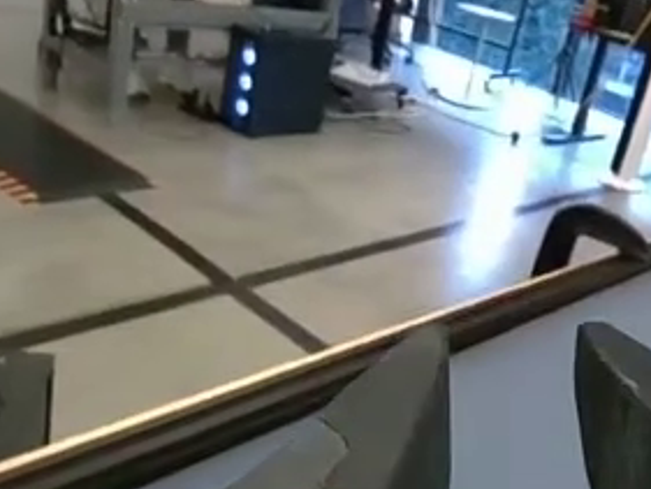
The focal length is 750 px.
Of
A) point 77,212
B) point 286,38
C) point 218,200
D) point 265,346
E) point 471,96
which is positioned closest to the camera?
point 265,346

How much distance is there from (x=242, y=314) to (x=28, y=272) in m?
0.592

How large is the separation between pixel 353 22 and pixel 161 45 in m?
1.667

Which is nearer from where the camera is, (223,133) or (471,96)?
(223,133)

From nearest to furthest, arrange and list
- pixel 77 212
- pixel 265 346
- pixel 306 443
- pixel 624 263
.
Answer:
pixel 306 443 < pixel 624 263 < pixel 265 346 < pixel 77 212

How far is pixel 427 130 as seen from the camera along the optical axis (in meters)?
4.351

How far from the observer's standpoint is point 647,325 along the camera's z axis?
578mm

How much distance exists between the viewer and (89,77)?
144.44 inches

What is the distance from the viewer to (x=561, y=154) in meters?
4.460

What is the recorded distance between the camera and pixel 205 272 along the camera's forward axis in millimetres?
2366

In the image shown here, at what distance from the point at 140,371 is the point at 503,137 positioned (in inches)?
128.17

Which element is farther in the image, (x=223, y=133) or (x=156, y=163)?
(x=223, y=133)

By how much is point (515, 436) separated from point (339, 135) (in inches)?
143.27

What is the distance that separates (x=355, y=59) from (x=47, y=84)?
77.03 inches

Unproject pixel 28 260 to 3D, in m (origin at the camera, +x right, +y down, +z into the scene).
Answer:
(-0.822, 0.044, 2.266)

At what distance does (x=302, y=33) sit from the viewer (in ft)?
11.899

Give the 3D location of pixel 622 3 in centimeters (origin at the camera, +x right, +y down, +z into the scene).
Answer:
(170.7, -139.4, 409.8)

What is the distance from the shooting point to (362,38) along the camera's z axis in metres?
5.120

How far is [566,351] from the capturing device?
0.521 meters

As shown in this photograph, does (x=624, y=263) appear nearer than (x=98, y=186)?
Yes

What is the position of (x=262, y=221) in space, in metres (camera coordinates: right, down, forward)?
(-0.216, -0.085, 2.805)

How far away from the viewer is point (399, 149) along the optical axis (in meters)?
3.915

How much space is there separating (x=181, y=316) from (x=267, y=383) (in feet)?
5.736
